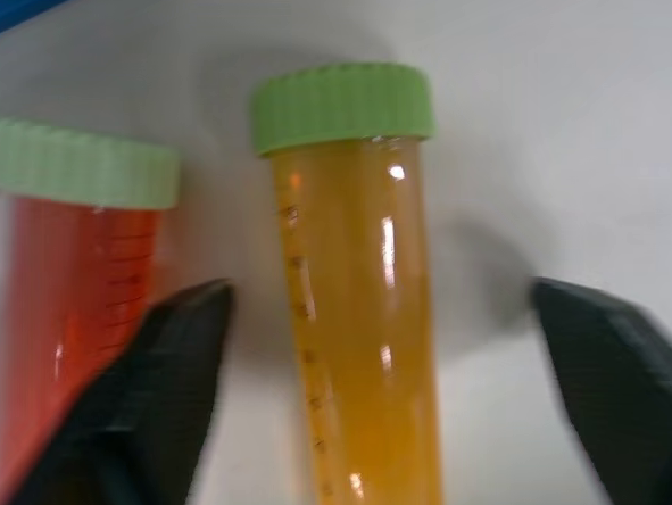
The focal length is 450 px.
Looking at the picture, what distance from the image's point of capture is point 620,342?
6.9 cm

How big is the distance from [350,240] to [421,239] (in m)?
0.02

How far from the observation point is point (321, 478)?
9.9 cm

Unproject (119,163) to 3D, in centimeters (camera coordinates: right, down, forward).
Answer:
(-4.3, -1.8, 9.0)

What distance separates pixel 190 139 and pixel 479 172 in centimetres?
6.5

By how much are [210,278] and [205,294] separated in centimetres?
2.0

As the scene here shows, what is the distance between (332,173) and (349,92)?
0.048 ft

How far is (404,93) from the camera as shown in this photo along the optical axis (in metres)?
0.08

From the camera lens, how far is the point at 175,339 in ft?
0.23

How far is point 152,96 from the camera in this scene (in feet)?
0.34

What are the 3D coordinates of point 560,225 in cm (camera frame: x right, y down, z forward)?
(5.0, -0.6, 9.9)

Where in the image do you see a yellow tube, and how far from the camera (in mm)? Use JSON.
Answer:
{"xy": [359, 321], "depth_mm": 88}

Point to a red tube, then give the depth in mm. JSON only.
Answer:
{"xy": [69, 287], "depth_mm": 94}

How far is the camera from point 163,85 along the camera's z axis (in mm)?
103

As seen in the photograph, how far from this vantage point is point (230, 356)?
0.10 m

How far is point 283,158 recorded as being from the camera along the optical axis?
0.293 feet
